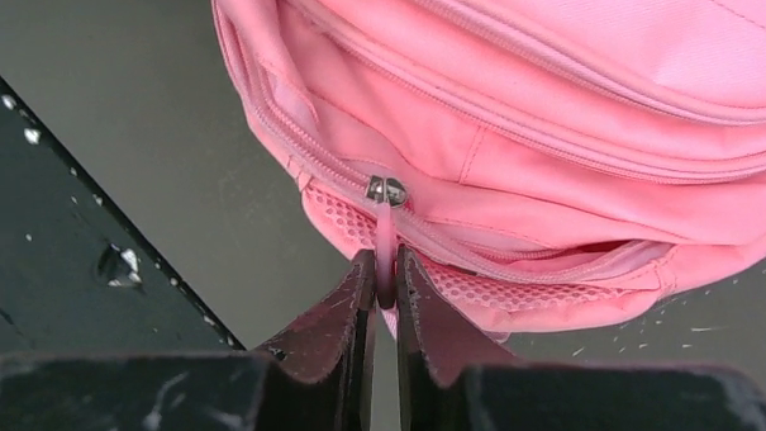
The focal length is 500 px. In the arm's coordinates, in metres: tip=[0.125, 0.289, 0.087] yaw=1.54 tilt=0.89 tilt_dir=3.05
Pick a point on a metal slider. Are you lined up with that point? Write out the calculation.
Metal slider: at (385, 192)
Where the gripper would land if lowered straight down: (376, 238)
Error right in the picture ≈ 0.000 m
Error up in the picture ≈ 0.020 m
Picture right, in the arm's axes = (cos(yaw), sin(yaw)) = (cos(1.54), sin(1.54)) = (0.031, 1.000)
Picture up, in the arm's axes = (-sin(yaw), cos(yaw)) = (-1.000, 0.031)
Move = error right × picture right + error up × picture up = 0.000 × (0.031, 1.000) + 0.020 × (-1.000, 0.031) = (-0.020, 0.001) m
Target = tip + move = (0.125, 0.289) + (-0.020, 0.001) = (0.105, 0.290) m
Distance to move = √((-0.020)² + 0.001²) = 0.02002 m
Lined up (within 0.02 m)? 0.02002 ≥ 0.02, so no
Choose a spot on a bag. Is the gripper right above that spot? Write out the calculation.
Bag: at (565, 36)
Where the gripper would land if lowered straight down: (376, 238)
Error right in the picture ≈ 0.055 m
Error up in the picture ≈ 0.070 m
Picture right, in the arm's axes = (cos(yaw), sin(yaw)) = (cos(1.54), sin(1.54)) = (0.031, 1.000)
Picture up, in the arm's axes = (-sin(yaw), cos(yaw)) = (-1.000, 0.031)
Move = error right × picture right + error up × picture up = 0.055 × (0.031, 1.000) + 0.070 × (-1.000, 0.031) = (-0.068, 0.057) m
Target = tip + move = (0.125, 0.289) + (-0.068, 0.057) = (0.057, 0.346) m
Distance to move = √((-0.068)² + 0.057²) = 0.089 m
Lined up (within 0.02 m)? 0.089 ≥ 0.02, so no
